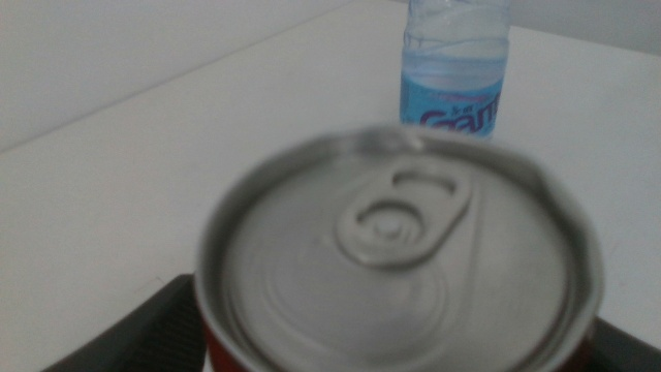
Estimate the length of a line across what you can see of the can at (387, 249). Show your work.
Actual size ≈ 21.8 cm
Opposite edges: (199, 249), (597, 249)
Size in the image = 597 − 199 = 398 px
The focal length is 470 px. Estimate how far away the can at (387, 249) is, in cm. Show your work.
Depth = focal length × actual size / size in the image = 470 × 21.8 / 398 = 25.7 cm
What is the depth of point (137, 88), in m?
0.440
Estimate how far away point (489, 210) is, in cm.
27.4
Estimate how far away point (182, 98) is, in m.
0.405
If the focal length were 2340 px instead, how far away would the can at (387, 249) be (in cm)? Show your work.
Depth = focal length × actual size / size in the image = 2340 × 21.8 / 398 = 128.2 cm
